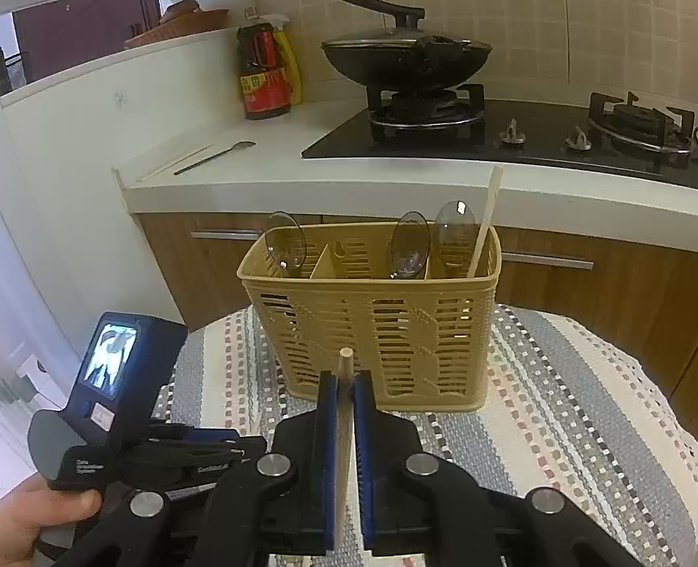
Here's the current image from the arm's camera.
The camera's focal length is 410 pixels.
more remote of the surface at (206, 321) and the surface at (175, 370): The surface at (206, 321)
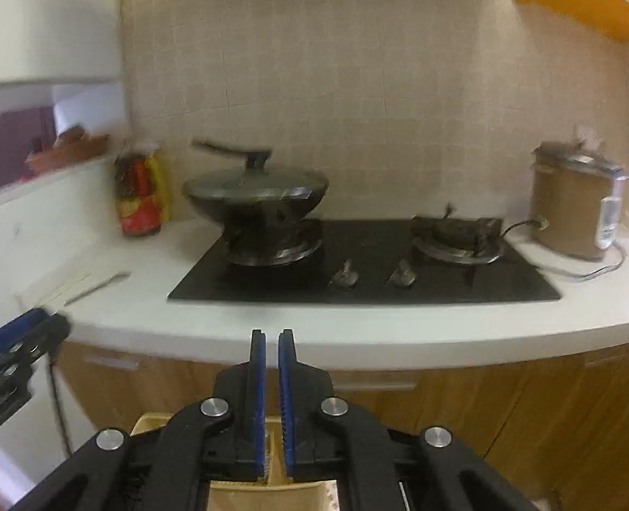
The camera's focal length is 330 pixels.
more remote of the caddy located at (263, 505) and the surface at (272, 72): The surface at (272, 72)
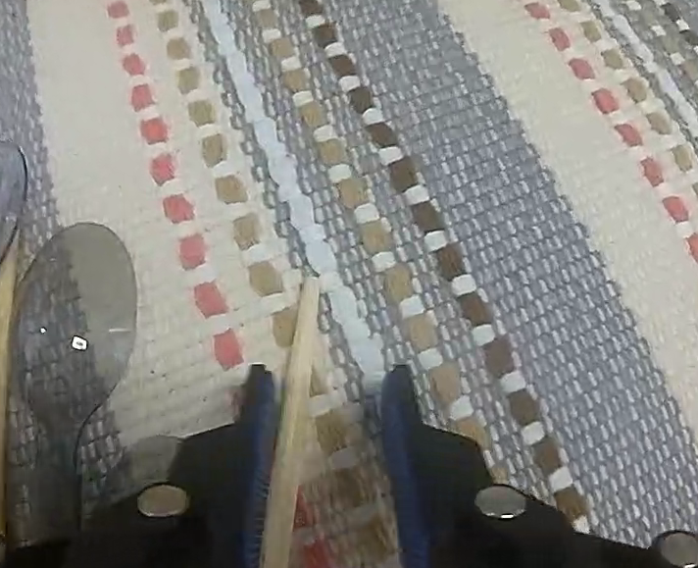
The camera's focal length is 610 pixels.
more remote of the woven tablecloth located at (530, 214) and the surface at (641, 1): The surface at (641, 1)
